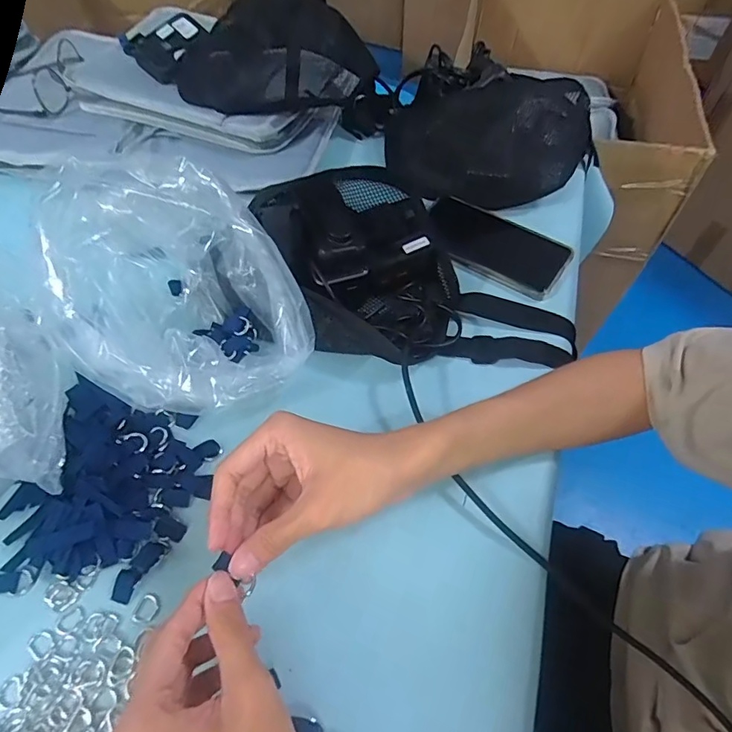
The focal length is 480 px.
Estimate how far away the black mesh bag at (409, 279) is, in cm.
43.4
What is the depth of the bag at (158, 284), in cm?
40.9
